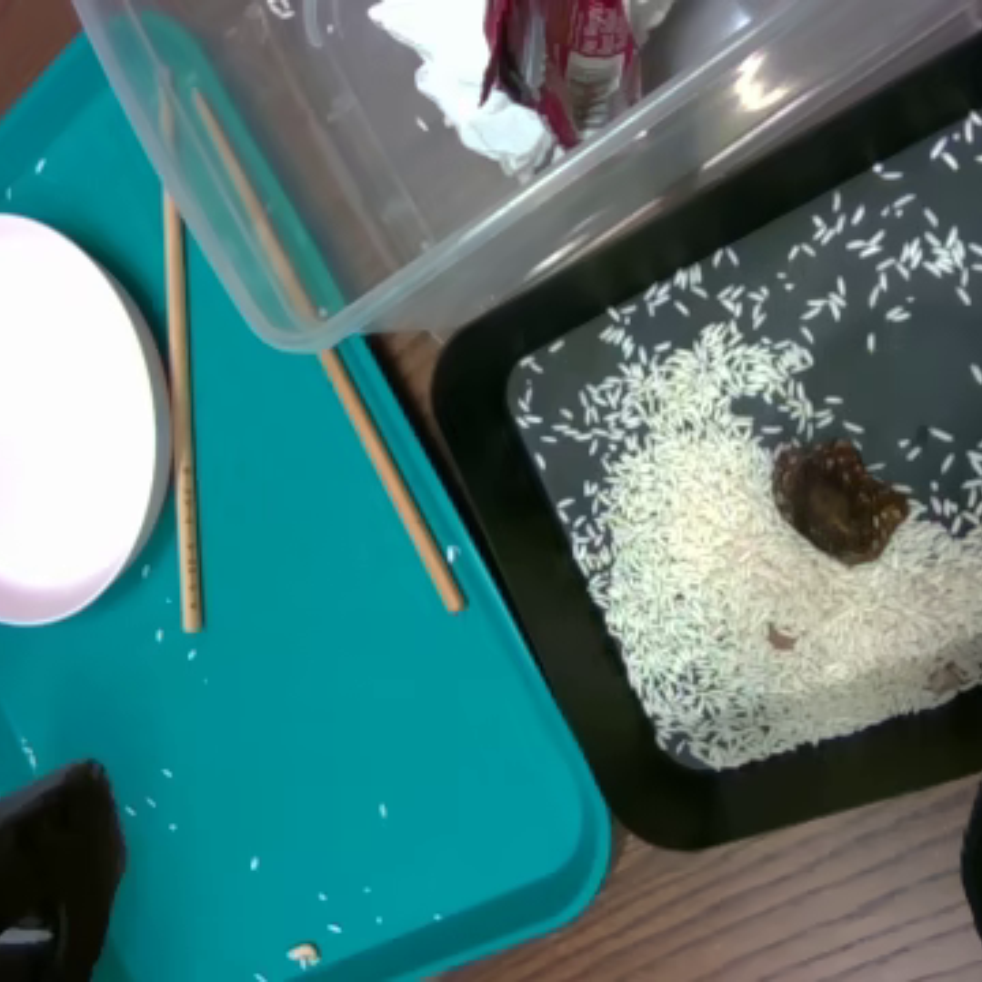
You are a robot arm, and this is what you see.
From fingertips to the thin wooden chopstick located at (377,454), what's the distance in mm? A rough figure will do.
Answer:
268mm.
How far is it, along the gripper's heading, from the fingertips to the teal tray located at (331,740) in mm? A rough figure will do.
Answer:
225mm.
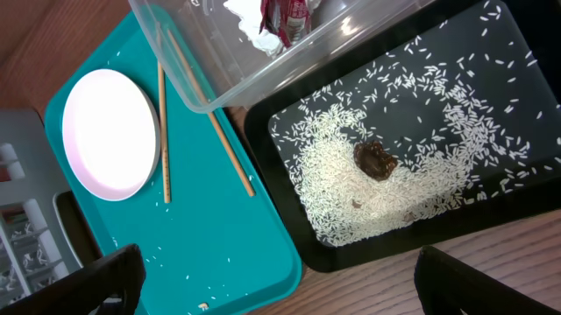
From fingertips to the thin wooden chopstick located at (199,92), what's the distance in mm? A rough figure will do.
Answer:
211mm.
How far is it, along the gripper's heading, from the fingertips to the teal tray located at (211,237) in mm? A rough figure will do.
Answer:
225mm.
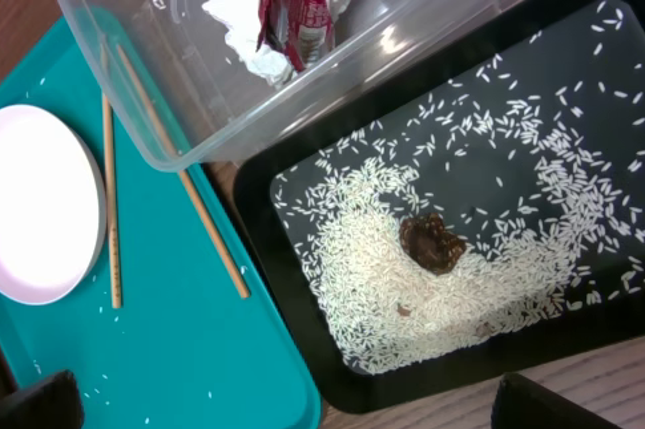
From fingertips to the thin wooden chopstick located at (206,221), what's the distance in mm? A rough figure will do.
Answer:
268mm.
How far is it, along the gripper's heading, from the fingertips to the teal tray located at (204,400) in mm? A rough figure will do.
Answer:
208mm.
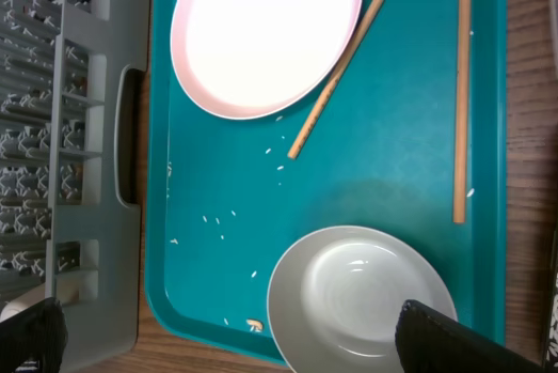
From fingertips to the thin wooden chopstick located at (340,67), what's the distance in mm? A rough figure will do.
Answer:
245mm.
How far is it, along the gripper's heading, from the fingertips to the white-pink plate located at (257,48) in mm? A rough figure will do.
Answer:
273mm.
